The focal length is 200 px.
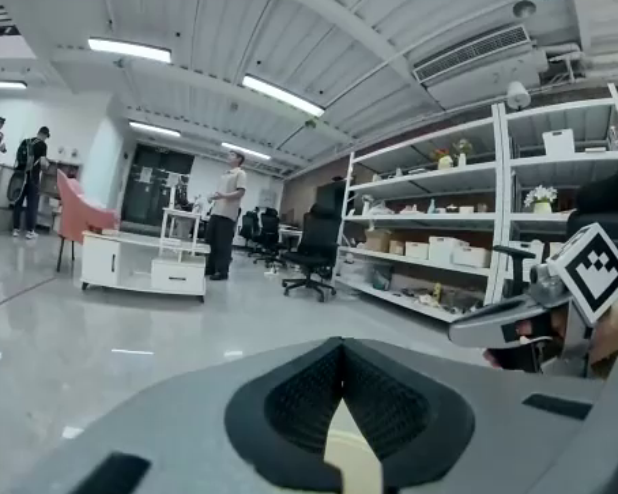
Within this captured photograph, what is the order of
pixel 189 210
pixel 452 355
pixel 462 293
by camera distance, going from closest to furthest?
pixel 452 355
pixel 462 293
pixel 189 210

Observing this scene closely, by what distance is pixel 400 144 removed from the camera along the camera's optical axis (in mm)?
2082

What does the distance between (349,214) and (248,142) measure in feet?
12.44

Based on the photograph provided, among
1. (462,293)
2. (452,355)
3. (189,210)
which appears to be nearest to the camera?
(452,355)

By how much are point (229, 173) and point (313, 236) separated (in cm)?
131.4

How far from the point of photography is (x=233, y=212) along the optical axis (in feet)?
8.07

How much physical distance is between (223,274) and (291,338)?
1.53m

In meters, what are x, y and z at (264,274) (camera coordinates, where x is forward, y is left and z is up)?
(3.267, 0.705, -0.432)

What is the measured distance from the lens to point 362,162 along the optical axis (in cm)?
280.0

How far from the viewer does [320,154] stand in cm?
518.0

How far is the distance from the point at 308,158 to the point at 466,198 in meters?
4.66

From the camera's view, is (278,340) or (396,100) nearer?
(278,340)

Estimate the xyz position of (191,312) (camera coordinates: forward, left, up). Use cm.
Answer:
(142.5, 87.6, -48.2)

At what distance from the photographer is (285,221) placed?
19.502 feet

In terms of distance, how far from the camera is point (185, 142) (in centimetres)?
477.6

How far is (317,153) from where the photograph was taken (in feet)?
17.10

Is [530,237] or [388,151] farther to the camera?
[388,151]

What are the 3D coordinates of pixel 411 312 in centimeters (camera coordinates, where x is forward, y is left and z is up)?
(210.5, -114.9, -76.2)

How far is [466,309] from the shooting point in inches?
63.19

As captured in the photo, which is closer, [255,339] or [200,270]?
[255,339]

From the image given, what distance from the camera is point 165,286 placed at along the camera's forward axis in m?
1.46

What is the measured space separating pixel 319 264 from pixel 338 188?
1.85 m

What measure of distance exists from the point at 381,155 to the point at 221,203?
83.25 inches
